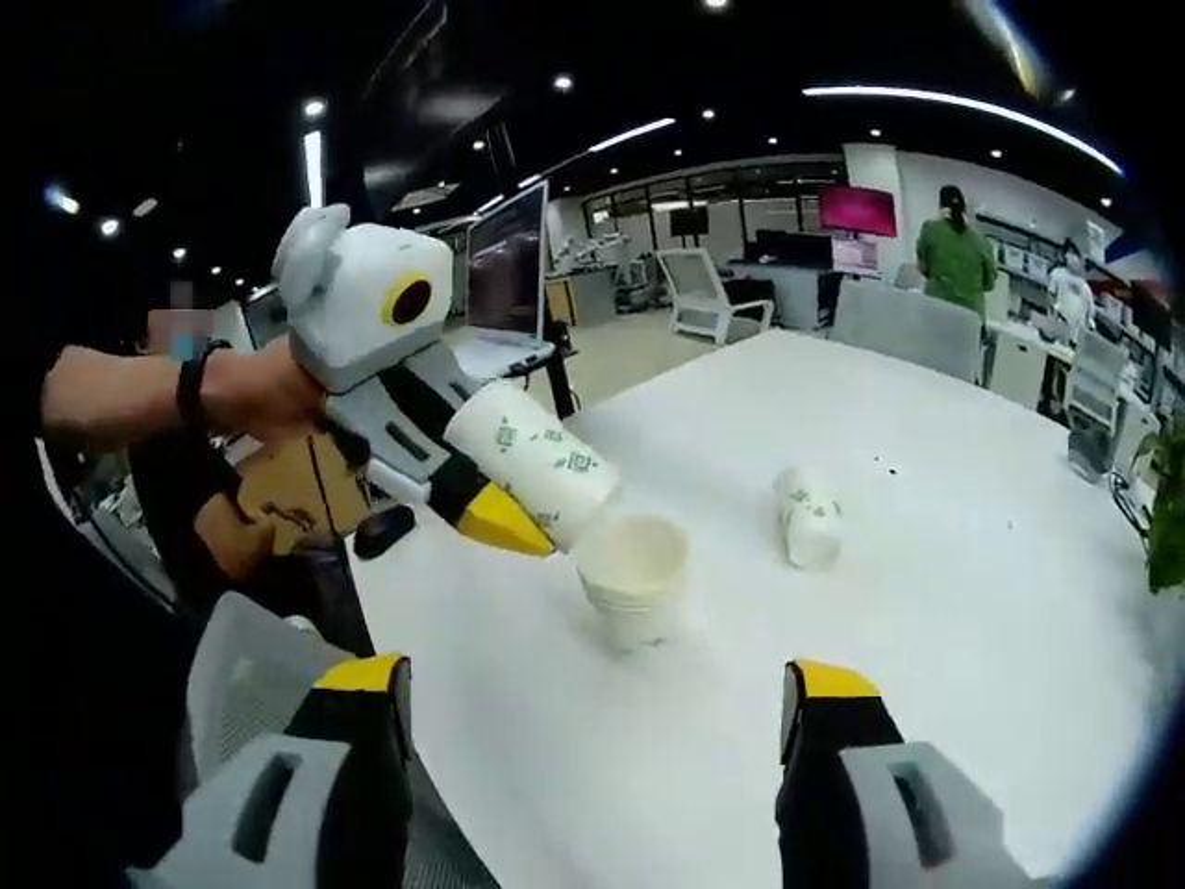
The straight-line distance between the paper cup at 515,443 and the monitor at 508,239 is 19 inches.
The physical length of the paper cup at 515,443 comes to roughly 3 inches.
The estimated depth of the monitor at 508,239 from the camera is 20 inches.
